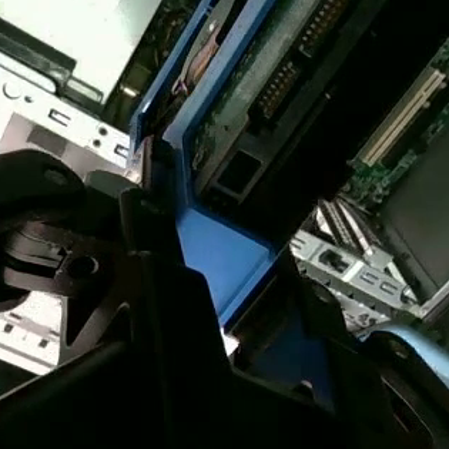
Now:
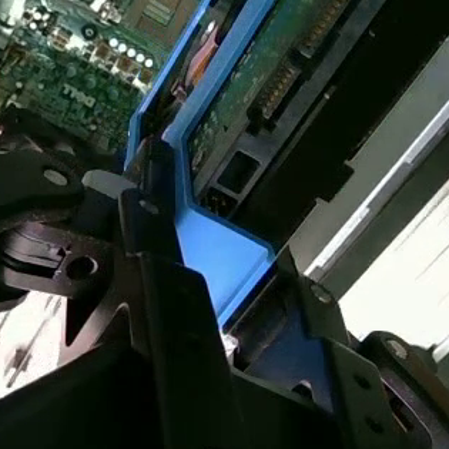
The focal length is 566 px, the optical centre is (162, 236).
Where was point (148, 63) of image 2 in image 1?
hidden
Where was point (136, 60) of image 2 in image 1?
hidden
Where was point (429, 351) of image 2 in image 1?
out of view
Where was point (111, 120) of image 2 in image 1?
hidden
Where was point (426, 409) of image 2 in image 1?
on the gripper
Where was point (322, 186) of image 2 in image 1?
moved
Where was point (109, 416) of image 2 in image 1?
on the gripper
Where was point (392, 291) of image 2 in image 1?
out of view
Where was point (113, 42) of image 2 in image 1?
hidden
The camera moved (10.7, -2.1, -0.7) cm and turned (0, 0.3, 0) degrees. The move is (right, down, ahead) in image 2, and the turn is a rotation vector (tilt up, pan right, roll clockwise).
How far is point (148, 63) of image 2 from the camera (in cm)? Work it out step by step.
In image 1: hidden, so can't triangulate
Estimated depth: about 41.5 cm
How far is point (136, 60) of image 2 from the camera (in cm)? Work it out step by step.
In image 1: hidden, so can't triangulate
Estimated depth: about 41.8 cm
